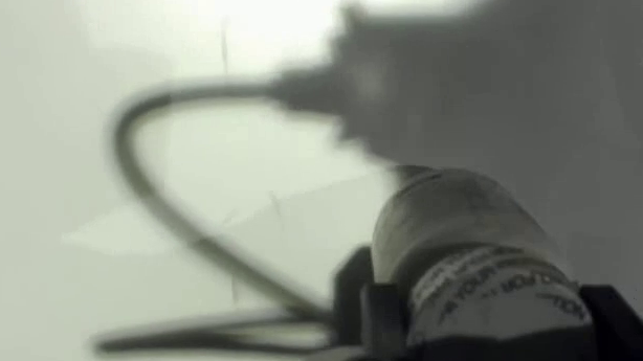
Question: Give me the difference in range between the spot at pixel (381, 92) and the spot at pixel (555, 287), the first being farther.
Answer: Roughly 9.3cm.

